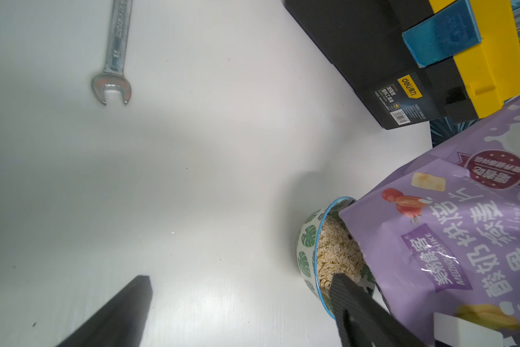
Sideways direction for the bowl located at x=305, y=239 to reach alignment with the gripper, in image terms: left.
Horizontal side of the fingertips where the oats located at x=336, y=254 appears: right
